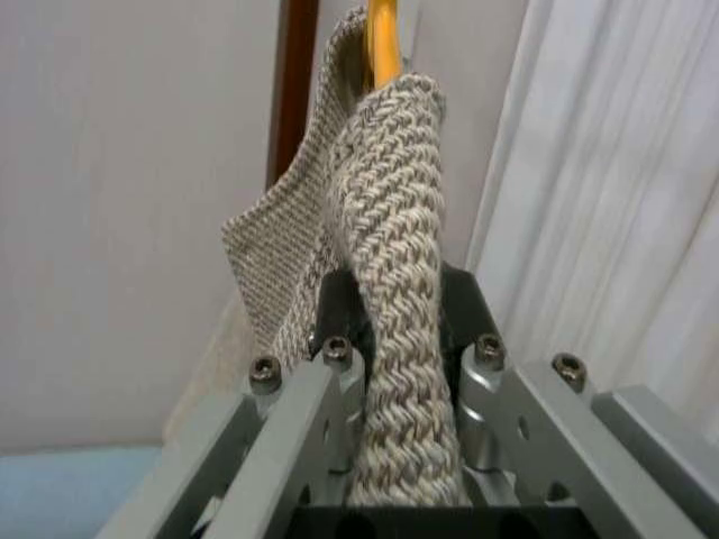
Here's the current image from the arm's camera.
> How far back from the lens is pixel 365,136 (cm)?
12.6 centimetres
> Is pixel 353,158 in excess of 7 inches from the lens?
nope
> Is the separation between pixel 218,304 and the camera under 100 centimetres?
yep
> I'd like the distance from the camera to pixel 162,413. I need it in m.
0.669 metres
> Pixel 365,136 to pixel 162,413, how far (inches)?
27.2 inches
